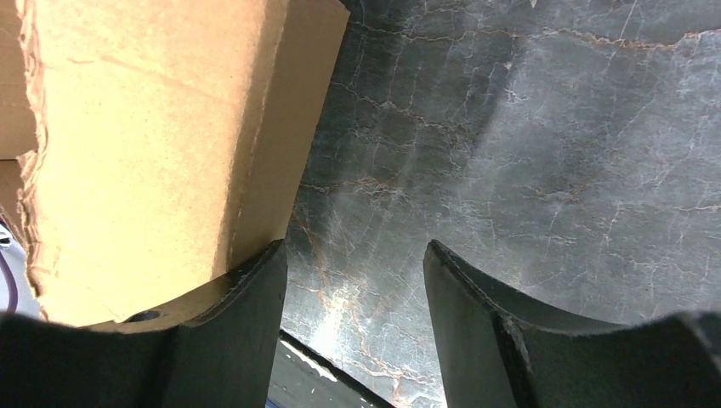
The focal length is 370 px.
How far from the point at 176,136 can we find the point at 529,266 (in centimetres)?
14.9

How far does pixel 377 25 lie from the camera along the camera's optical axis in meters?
0.17

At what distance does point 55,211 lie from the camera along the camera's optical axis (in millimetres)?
143

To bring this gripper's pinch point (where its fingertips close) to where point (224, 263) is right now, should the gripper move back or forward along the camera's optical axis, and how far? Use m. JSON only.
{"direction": "back", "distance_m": 0.030}

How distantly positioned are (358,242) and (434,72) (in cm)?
9.5

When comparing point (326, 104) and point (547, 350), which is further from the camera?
point (326, 104)

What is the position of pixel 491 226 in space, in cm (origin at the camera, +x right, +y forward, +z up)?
(6.0, 16.6, -1.0)

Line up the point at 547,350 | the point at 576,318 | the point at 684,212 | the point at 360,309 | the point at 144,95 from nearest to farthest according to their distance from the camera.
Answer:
the point at 547,350, the point at 576,318, the point at 144,95, the point at 684,212, the point at 360,309

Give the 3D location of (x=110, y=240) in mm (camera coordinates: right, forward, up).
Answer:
(-91, 134, -13)

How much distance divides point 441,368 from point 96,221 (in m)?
0.13

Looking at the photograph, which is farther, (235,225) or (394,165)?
(394,165)

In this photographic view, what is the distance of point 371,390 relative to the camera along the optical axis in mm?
224

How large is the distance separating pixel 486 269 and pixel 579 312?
0.135 feet

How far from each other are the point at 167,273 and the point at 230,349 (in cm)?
5.9

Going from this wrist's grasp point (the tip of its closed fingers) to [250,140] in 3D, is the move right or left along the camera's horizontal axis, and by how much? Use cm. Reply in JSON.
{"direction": "left", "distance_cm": 3.0}

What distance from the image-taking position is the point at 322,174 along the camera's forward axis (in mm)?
202

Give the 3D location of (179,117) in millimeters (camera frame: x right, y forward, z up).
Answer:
(-53, 108, 26)

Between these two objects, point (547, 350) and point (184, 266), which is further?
point (184, 266)

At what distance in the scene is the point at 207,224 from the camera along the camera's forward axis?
11.6cm

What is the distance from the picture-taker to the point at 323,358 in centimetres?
23.6

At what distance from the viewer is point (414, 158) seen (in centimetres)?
17.6

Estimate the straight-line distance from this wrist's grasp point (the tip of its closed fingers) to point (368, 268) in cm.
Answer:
5.7

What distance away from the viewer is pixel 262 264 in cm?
11.2

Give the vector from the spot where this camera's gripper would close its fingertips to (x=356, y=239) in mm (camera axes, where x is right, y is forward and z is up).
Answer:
(1, 52, -2)

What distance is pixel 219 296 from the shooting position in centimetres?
8.7

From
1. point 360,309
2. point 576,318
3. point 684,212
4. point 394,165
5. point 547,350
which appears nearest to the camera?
point 547,350

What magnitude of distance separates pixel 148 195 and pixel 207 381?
0.07 m
